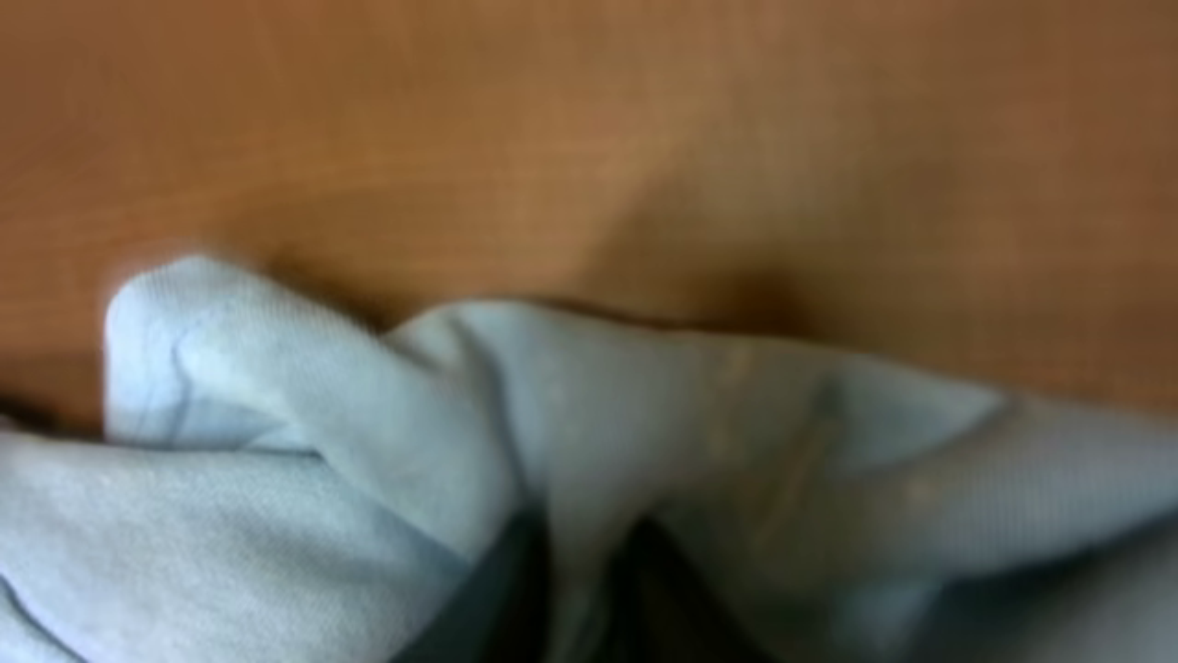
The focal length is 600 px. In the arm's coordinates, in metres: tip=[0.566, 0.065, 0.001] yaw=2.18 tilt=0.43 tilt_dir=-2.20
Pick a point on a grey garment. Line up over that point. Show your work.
Grey garment: at (398, 466)
Spot straight below the gripper: (582, 547)
Error right in the picture ≈ -0.031 m
Error up in the picture ≈ 0.012 m
Picture right, in the arm's axes = (cos(yaw), sin(yaw)) = (cos(2.18), sin(2.18)) = (-0.572, 0.820)
Picture up, in the arm's axes = (-sin(yaw), cos(yaw)) = (-0.820, -0.572)
Move = error right × picture right + error up × picture up = -0.031 × (-0.572, 0.820) + 0.012 × (-0.820, -0.572) = (0.008, -0.032) m
Target = tip + move = (0.566, 0.065) + (0.008, -0.032) = (0.574, 0.033) m
Distance to move = √(0.008² + (-0.032)²) = 0.033 m
Lined up to begin with (within 0.02 m)? 0.033 ≥ 0.02, so no
